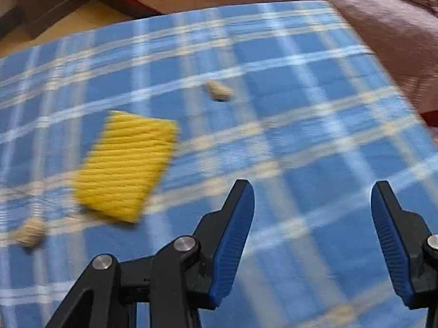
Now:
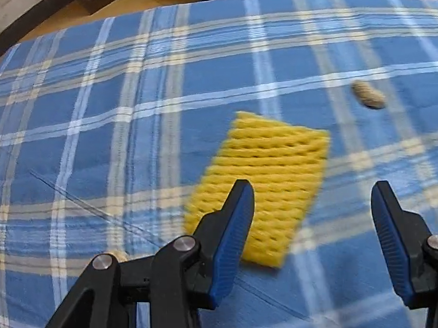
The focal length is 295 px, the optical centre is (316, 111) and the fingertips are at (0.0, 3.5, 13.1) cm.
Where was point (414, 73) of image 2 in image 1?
[265, 69]
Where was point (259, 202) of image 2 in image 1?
[120, 174]
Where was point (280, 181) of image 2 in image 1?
[134, 159]
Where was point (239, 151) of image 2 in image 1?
[110, 139]
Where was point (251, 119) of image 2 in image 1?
[120, 115]
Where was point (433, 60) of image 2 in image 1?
[288, 55]
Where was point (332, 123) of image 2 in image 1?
[186, 115]
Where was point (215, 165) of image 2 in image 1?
[93, 150]
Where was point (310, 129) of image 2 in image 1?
[162, 120]
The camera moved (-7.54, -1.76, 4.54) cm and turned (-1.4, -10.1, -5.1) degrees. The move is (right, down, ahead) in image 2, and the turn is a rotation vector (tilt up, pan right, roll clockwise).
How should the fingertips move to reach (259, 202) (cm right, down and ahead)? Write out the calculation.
Match in image 1: (120, 174)
Lens distortion: too large to triangulate
Depth: about 14.0 cm
Right of the camera: about -2.8 cm
Down from the camera: about 4.6 cm
Offset = (right, down, depth) - fingertips = (-2.8, 4.6, 14.0) - (0.0, 3.5, 13.1) = (-2.8, 1.1, 0.9) cm
Between the fingers? maybe
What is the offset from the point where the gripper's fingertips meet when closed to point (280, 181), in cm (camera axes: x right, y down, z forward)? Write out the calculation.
Match in image 1: (134, 159)
Lens distortion: too large to triangulate
Depth: about 14.9 cm
Right of the camera = (x - centre x) * depth / focal length = (280 - 316) * 14.9 / 295 = -1.8 cm
Down from the camera = (y - centre y) * depth / focal length = (181 - 111) * 14.9 / 295 = 3.5 cm
Offset = (right, down, depth) - fingertips = (-1.8, 3.5, 14.9) - (0.0, 3.5, 13.1) = (-1.8, 0.0, 1.8) cm
Between the fingers? no
